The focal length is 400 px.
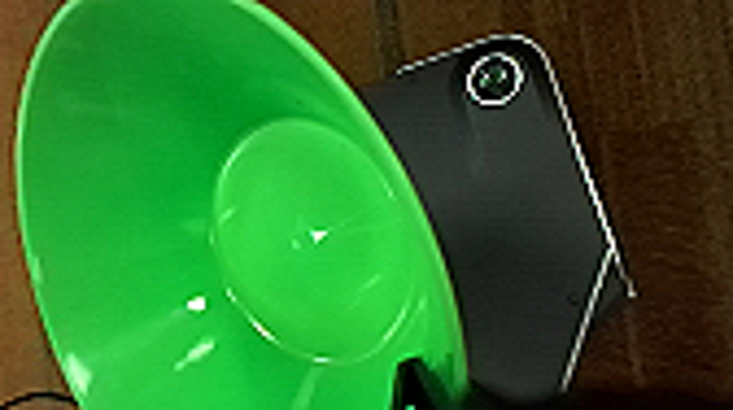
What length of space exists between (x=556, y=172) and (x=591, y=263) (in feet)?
0.303

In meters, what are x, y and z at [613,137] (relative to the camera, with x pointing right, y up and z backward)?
(0.390, 0.106, -0.621)

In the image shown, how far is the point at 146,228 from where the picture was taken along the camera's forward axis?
7.11 inches

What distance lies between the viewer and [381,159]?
98 mm

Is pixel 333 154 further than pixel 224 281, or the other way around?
pixel 224 281

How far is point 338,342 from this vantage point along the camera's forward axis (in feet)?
0.557

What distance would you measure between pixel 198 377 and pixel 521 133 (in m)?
0.355

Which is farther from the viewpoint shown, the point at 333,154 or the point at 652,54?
the point at 652,54

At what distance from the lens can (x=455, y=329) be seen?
4.02 inches

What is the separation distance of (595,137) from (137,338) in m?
0.672

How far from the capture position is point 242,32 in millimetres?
119

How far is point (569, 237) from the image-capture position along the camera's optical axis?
14.88 inches

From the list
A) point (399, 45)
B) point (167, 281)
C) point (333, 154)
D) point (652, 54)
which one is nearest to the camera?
point (333, 154)

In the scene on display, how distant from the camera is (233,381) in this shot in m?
0.176

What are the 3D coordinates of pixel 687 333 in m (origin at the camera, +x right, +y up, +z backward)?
(0.482, -0.194, -0.589)

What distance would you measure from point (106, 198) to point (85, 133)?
0.029m

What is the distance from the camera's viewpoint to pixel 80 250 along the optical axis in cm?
16.9

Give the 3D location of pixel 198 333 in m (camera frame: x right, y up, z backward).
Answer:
(-0.077, -0.060, -0.183)

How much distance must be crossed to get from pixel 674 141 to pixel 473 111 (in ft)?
1.274

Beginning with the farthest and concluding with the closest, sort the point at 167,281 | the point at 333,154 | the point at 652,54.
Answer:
the point at 652,54
the point at 167,281
the point at 333,154

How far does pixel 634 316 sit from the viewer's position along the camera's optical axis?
62.7cm

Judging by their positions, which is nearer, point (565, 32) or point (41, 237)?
point (41, 237)

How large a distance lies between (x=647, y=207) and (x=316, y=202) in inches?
25.08
